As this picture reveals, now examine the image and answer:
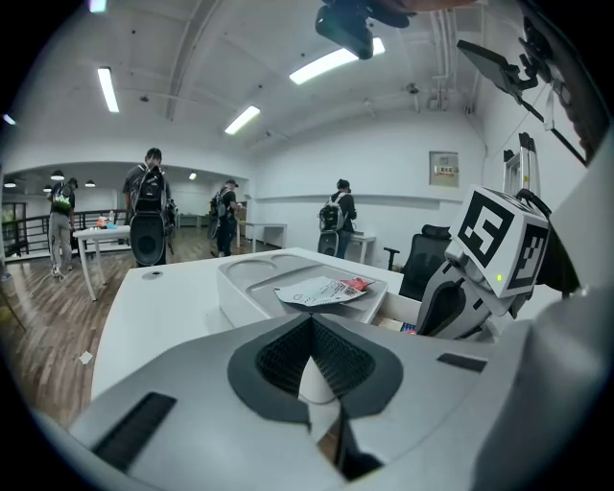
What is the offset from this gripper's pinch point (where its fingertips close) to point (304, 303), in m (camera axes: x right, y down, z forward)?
(-0.014, 0.017, 0.049)

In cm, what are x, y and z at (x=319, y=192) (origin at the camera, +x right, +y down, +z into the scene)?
(21.4, -104.5, 290.3)

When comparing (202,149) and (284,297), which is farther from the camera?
(202,149)

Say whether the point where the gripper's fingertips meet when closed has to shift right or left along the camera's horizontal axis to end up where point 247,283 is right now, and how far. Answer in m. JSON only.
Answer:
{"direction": "left", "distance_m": 0.094}

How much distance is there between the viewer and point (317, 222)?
122.07 inches

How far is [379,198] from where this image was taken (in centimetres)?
229.9

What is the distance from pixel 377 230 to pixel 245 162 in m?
4.168

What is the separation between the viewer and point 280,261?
30.2 centimetres

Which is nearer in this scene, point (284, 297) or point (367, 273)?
point (284, 297)

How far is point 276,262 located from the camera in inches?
11.59

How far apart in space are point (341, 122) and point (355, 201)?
169.9cm

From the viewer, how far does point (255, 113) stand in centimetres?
196.6

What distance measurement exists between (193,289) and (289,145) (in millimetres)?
3968

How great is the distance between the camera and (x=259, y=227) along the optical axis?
4.469m

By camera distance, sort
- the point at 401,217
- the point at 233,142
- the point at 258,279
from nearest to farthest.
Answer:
1. the point at 258,279
2. the point at 401,217
3. the point at 233,142

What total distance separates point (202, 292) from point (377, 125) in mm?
3148

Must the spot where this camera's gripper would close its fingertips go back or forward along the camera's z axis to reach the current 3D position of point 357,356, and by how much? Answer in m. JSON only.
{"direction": "back", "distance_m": 0.048}

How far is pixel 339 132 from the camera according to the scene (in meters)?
2.458

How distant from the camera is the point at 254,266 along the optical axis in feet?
0.851

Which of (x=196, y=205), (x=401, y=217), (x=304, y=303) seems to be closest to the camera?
(x=304, y=303)

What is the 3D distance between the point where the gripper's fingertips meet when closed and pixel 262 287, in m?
0.110

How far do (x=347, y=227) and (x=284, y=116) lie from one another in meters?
2.822

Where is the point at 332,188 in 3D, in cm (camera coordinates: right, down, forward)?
(44.8, -106.6, 272.6)

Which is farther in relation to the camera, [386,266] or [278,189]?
[278,189]

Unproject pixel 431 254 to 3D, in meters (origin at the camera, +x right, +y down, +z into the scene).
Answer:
(1.319, 0.132, 1.298)

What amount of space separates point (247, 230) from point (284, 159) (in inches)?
103.28

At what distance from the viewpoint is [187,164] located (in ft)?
8.931
